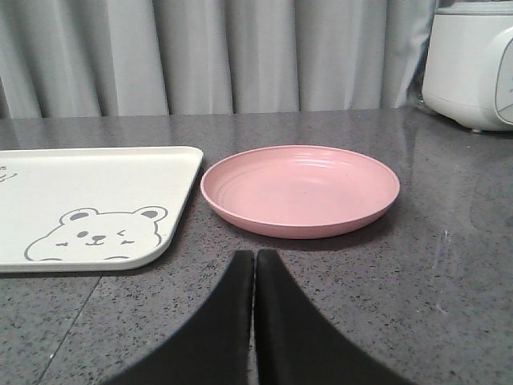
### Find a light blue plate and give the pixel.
not in the image

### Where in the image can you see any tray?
(88, 204)

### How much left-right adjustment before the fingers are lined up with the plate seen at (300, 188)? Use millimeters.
right 53 mm

